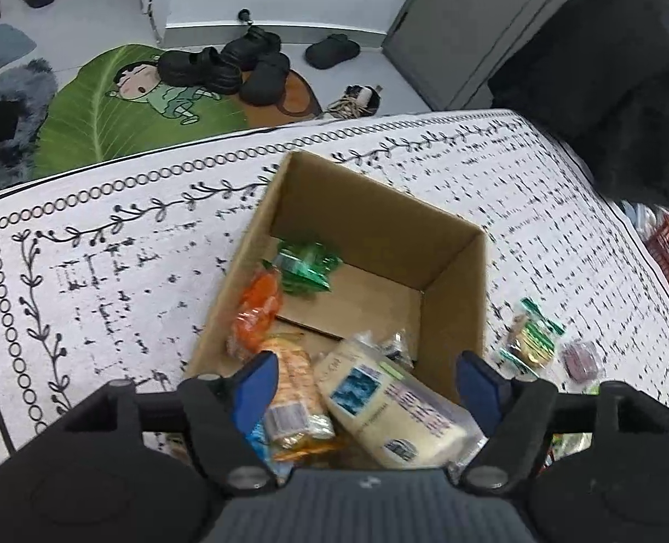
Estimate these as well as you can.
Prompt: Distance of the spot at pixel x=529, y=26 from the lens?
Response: Around 99.9 centimeters.

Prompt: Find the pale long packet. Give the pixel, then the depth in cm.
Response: x=400, y=410, 20.0 centimeters

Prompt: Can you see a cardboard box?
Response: Yep

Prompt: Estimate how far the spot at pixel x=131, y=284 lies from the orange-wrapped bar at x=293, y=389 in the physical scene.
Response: Around 14.3 centimeters, point to point.

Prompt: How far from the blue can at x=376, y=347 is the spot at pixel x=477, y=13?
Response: I can't see the blue can here.

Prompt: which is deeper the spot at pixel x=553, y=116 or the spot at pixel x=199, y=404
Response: The spot at pixel x=553, y=116 is the farther one.

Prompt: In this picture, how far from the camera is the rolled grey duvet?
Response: No rolled grey duvet in view, so I can't say.

